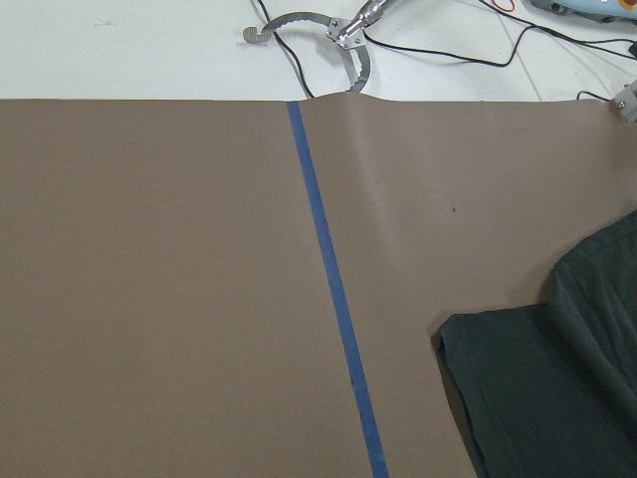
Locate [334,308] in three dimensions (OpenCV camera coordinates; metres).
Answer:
(0.011, 0.047, 0.327)

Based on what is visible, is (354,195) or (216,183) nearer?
(216,183)

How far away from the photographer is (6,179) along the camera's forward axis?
30.7 centimetres

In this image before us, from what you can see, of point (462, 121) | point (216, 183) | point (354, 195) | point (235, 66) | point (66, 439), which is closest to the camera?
point (66, 439)

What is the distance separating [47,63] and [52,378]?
35.8 cm

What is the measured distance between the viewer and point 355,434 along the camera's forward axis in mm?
295

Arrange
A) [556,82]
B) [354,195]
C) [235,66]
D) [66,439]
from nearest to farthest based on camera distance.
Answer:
[66,439]
[354,195]
[235,66]
[556,82]

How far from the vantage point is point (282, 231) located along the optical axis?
34.2 centimetres

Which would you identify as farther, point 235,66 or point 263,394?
point 235,66

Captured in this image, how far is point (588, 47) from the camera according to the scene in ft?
2.440

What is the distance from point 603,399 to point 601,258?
0.409ft

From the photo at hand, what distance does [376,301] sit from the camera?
0.338 meters

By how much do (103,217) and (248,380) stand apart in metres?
0.147

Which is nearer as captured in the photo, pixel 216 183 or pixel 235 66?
pixel 216 183

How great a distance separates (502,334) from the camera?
351mm

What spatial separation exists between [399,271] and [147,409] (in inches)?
7.75

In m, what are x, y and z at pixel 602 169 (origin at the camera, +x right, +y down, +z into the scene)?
(0.284, -0.072, 0.463)

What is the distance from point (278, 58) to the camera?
0.558m

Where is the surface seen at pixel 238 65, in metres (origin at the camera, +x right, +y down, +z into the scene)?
(-0.094, -0.205, 0.538)

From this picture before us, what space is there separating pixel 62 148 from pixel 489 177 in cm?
34.7

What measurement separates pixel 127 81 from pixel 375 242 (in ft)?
1.074

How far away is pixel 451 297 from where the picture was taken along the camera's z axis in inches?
14.01

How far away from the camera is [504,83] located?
2.137 feet
